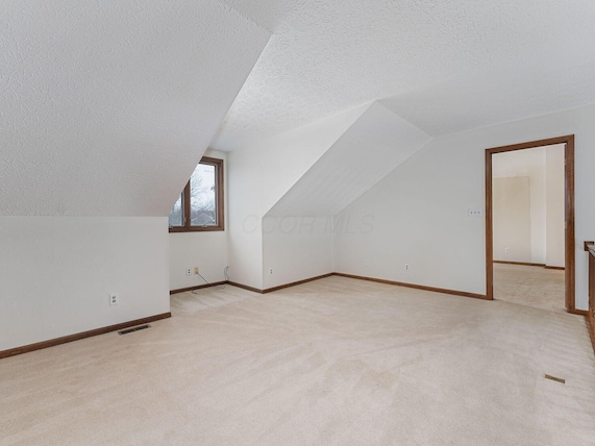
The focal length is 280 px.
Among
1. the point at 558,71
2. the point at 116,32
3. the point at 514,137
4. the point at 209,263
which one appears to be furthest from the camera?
the point at 209,263

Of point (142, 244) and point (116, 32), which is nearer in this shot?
point (116, 32)

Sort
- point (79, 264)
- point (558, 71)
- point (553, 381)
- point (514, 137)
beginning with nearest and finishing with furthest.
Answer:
1. point (553, 381)
2. point (558, 71)
3. point (79, 264)
4. point (514, 137)

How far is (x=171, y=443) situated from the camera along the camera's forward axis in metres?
1.41

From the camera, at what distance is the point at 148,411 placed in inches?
65.2

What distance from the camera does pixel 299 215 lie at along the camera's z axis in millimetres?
4673

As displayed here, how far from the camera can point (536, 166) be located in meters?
5.90

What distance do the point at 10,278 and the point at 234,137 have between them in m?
2.68

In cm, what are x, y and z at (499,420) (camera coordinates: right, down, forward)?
(110, 107, 149)

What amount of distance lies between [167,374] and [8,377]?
1.12m

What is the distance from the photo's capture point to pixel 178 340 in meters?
2.61

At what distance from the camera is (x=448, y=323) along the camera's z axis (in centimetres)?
284

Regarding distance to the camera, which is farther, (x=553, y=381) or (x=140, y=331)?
(x=140, y=331)

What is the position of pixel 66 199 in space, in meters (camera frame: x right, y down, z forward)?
(-1.98, -0.20, 2.50)

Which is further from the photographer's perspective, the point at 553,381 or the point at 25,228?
the point at 25,228

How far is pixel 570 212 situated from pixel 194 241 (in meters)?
4.85

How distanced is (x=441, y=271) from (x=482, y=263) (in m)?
0.56

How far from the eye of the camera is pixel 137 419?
5.22 ft

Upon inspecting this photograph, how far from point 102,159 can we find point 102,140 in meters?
0.23

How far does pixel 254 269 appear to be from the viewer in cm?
434

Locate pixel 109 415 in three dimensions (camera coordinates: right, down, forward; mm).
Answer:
(-1056, 1086, 1635)

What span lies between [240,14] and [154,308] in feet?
9.58

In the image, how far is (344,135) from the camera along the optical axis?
323 cm
